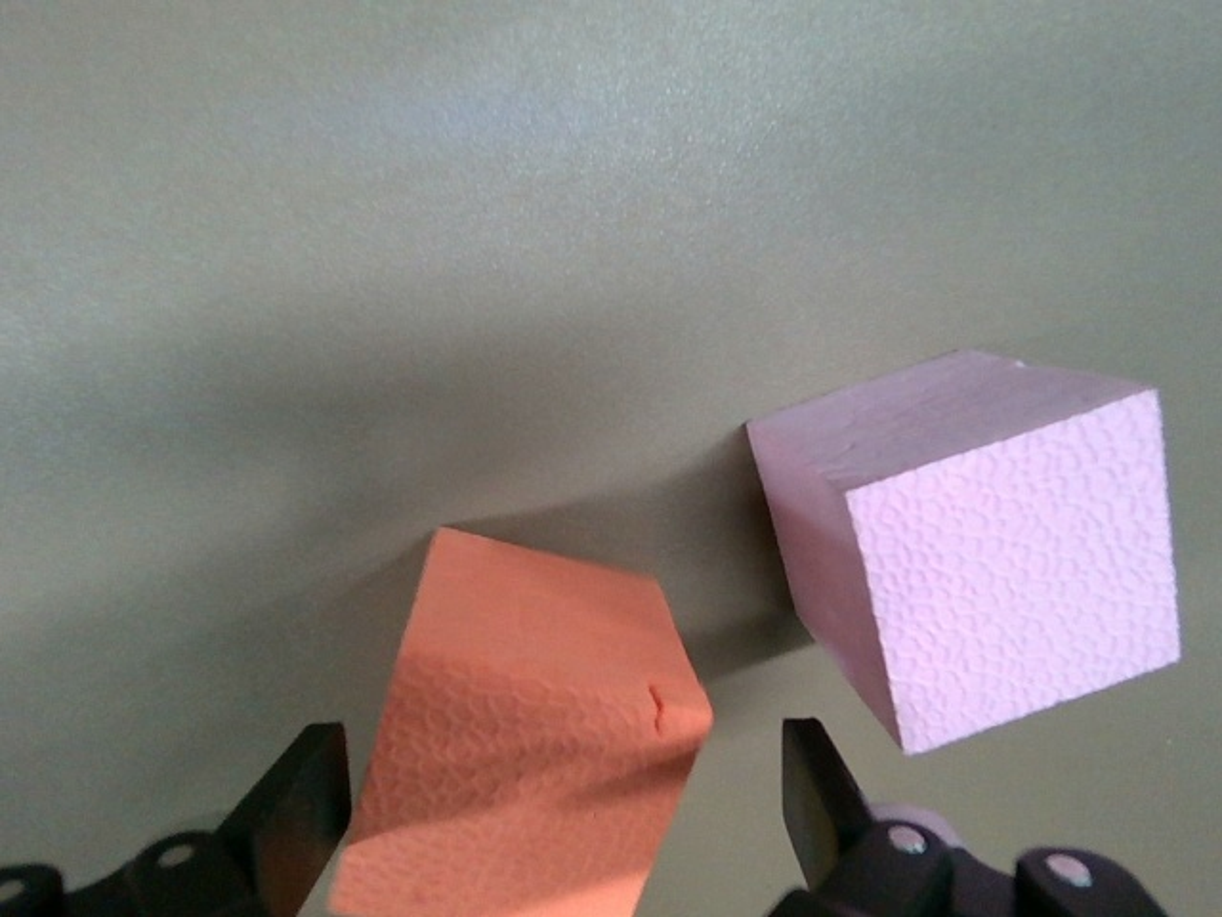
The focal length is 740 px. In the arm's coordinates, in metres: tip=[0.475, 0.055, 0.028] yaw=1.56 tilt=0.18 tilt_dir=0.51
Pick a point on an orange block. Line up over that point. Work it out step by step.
Orange block: at (548, 715)
Where the gripper would land: (566, 730)
Offset right in the image ≈ -0.003 m
Offset up in the image ≈ 0.024 m
Image right, in the arm's axes = (cos(yaw), sin(yaw)) = (cos(1.56), sin(1.56)) = (0.011, 1.000)
Image up, in the arm's axes = (-sin(yaw), cos(yaw)) = (-1.000, 0.011)
Move = offset right × image right + offset up × image up = -0.003 × (0.011, 1.000) + 0.024 × (-1.000, 0.011) = (-0.024, -0.003) m
Target = tip + move = (0.475, 0.055) + (-0.024, -0.003) = (0.451, 0.052) m
Distance to move = √((-0.024)² + (-0.003)²) = 0.024 m
Lined up to begin with (within 0.02 m)? 0.024 ≥ 0.02, so no
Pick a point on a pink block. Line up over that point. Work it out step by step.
Pink block: at (969, 501)
Where the gripper would land: (566, 730)
Offset right in the image ≈ 0.072 m
Offset up in the image ≈ 0.058 m
Image right, in the arm's axes = (cos(yaw), sin(yaw)) = (cos(1.56), sin(1.56)) = (0.011, 1.000)
Image up, in the arm's axes = (-sin(yaw), cos(yaw)) = (-1.000, 0.011)
Move = offset right × image right + offset up × image up = 0.072 × (0.011, 1.000) + 0.058 × (-1.000, 0.011) = (-0.057, 0.073) m
Target = tip + move = (0.475, 0.055) + (-0.057, 0.073) = (0.418, 0.128) m
Distance to move = √((-0.057)² + 0.073²) = 0.093 m
Lined up to begin with (within 0.02 m)? 0.093 ≥ 0.02, so no
